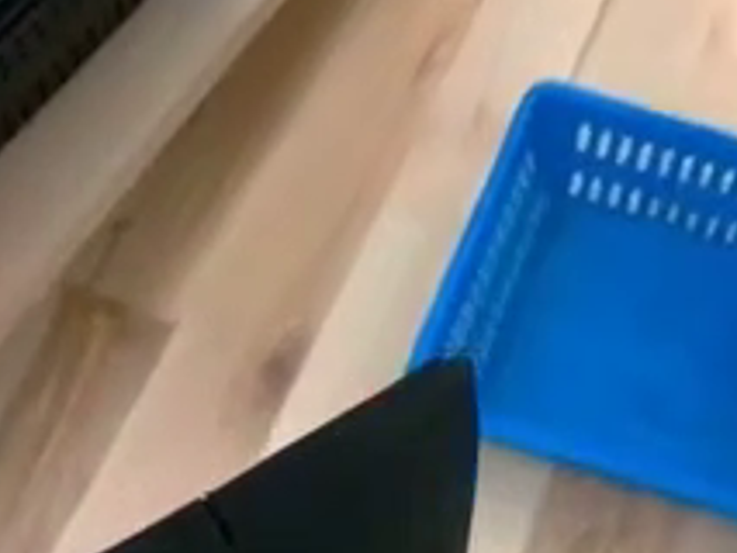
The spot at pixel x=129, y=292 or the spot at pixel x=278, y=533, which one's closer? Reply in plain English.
The closer one is the spot at pixel x=278, y=533.
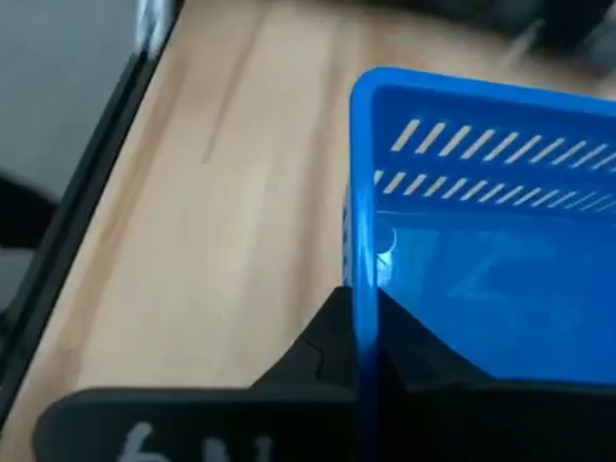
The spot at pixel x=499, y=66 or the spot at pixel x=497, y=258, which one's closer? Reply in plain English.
The closer one is the spot at pixel x=497, y=258.
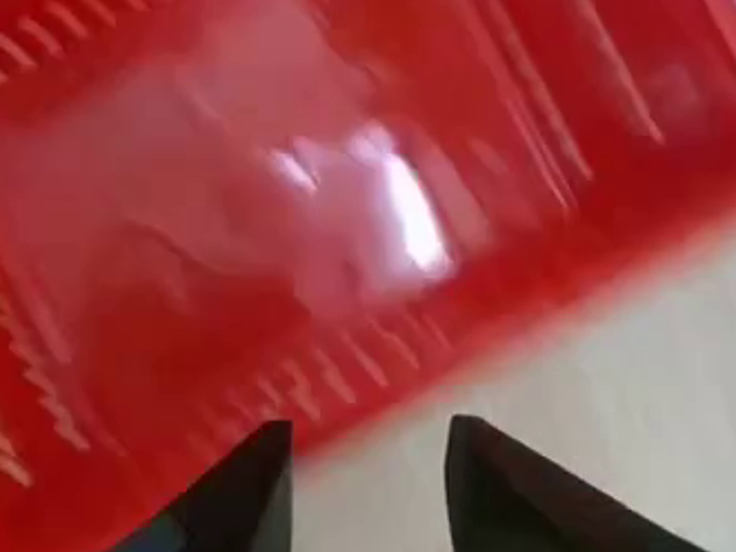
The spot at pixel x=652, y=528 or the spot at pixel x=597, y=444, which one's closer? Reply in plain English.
The closer one is the spot at pixel x=652, y=528.
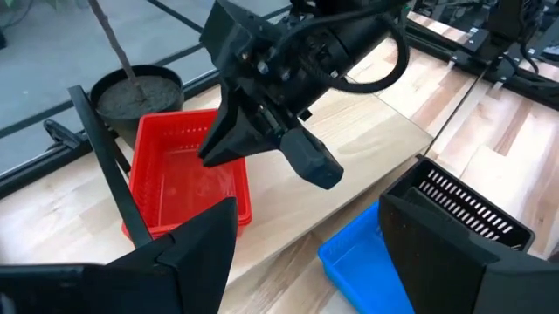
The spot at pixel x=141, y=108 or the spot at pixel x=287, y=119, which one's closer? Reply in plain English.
The closer one is the spot at pixel x=287, y=119.
